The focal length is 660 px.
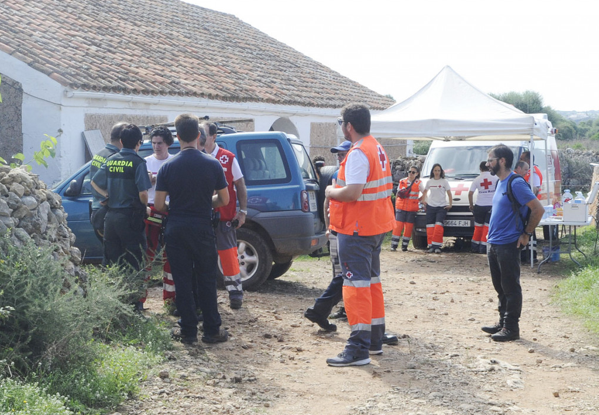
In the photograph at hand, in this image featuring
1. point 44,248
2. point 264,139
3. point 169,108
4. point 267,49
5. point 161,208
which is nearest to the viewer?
point 44,248

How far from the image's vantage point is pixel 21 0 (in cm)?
1519

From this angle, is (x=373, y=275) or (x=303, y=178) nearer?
(x=373, y=275)

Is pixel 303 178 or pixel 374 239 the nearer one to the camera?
pixel 374 239

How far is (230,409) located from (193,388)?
1.40 ft

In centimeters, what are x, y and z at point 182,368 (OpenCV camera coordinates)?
(-91, 125, 514)

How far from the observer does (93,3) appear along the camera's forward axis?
58.0 feet

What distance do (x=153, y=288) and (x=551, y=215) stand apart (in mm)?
6457

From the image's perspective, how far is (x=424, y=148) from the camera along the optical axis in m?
34.7

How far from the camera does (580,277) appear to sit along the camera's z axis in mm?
9126

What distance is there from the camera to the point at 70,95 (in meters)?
11.8

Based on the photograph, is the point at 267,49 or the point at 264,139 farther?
the point at 267,49

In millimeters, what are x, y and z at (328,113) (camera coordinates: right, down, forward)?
(831, -2669, 18779)

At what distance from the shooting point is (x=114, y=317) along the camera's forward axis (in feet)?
18.1

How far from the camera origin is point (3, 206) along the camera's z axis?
4.98m

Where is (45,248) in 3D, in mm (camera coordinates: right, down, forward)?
(-1848, 301, 4820)

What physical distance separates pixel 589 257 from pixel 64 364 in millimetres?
8771

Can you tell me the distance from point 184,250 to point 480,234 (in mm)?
7748

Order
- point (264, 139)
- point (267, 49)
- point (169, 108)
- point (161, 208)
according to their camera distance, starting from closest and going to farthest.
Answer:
point (161, 208) → point (264, 139) → point (169, 108) → point (267, 49)

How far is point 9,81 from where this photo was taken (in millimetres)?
12024

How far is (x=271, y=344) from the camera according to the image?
241 inches

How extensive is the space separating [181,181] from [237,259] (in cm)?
176

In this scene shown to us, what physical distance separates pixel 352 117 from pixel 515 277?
239cm
